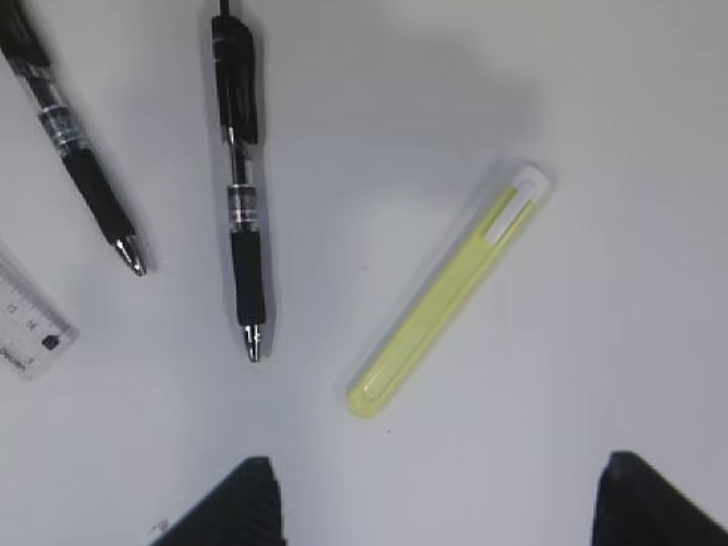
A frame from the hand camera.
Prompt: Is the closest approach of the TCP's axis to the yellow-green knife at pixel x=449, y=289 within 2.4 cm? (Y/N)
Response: N

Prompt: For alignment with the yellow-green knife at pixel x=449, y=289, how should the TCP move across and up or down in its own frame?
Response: right 0.9 cm, then down 4.2 cm

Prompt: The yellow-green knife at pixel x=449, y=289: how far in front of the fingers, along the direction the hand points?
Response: around 18.6 cm

